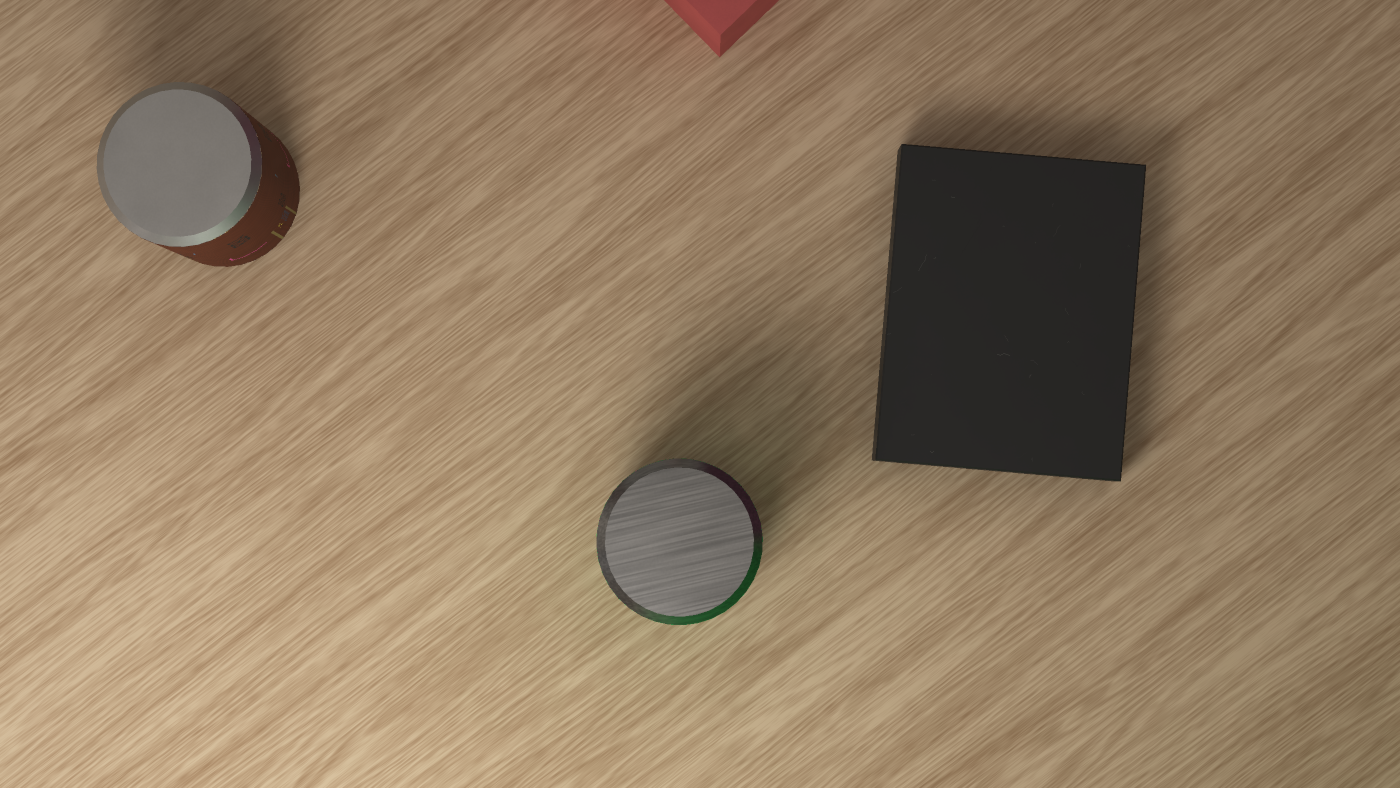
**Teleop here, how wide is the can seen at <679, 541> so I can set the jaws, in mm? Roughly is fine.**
About 73 millimeters

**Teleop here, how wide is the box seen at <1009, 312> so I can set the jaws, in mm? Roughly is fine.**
About 119 millimeters

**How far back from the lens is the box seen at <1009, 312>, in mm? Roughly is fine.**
About 1158 millimeters

